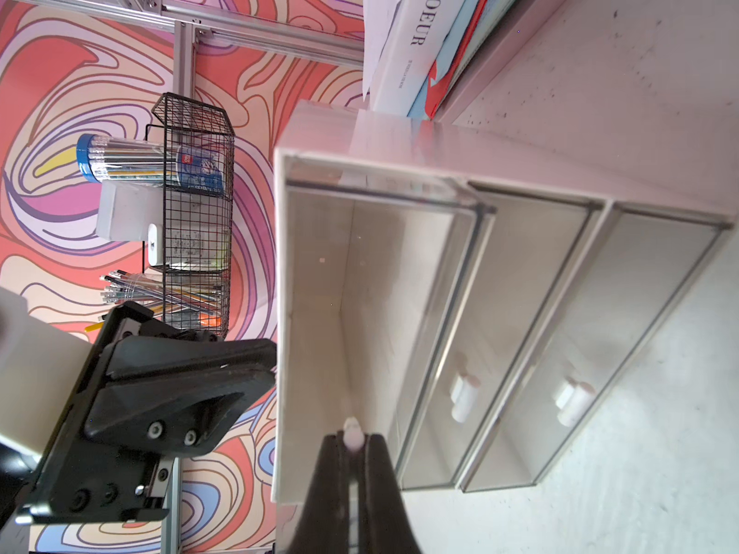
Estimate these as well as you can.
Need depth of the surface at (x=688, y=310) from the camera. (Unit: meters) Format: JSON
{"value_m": 0.117}
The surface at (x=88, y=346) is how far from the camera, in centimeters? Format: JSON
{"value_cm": 16.7}
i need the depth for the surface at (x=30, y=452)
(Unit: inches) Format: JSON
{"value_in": 5.6}
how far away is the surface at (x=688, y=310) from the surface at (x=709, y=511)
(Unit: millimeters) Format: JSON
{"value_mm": 63}
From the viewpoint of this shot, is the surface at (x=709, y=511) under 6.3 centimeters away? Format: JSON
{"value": false}
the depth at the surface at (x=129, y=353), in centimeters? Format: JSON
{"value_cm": 16.3}
